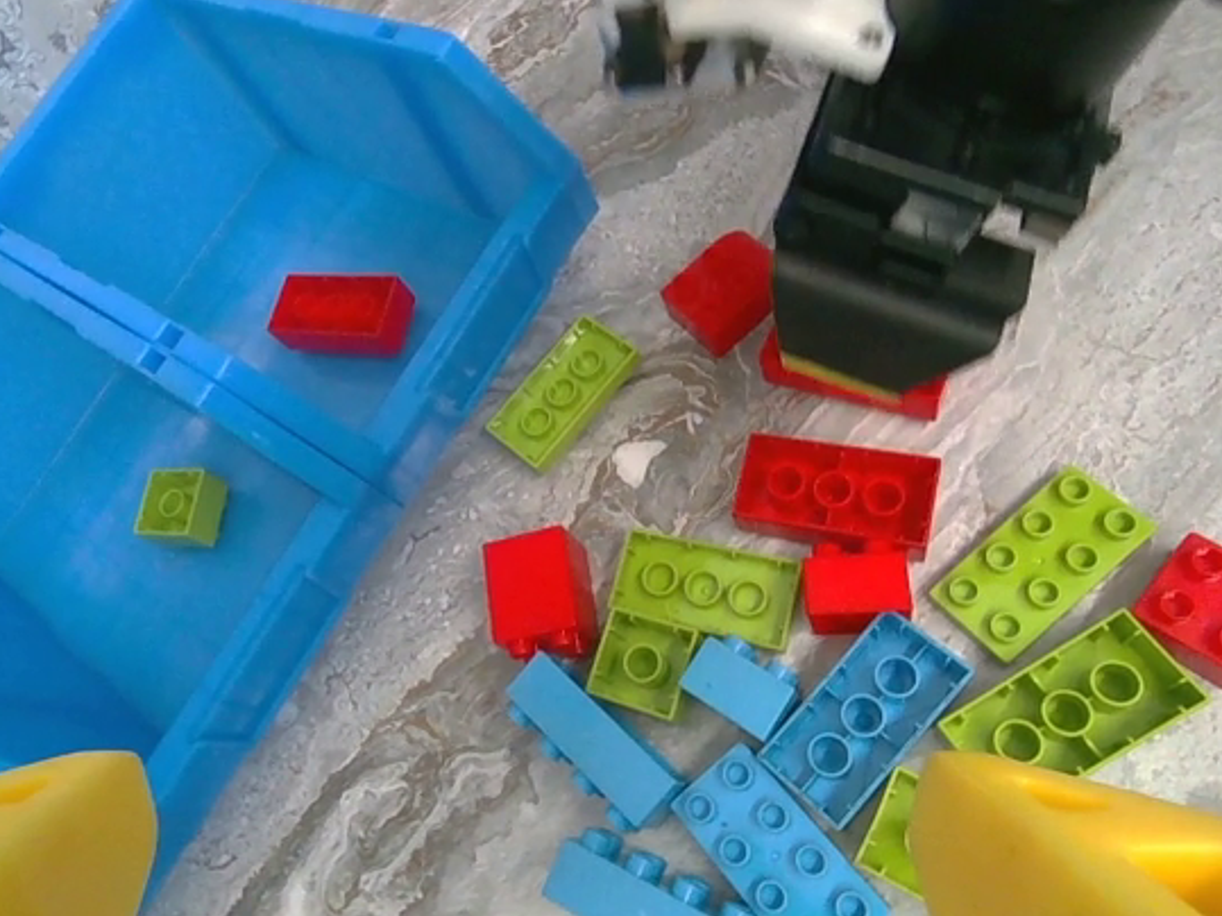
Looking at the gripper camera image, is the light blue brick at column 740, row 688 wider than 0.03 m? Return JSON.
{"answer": false}
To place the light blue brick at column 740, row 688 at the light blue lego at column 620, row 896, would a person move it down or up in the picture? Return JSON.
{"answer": "down"}
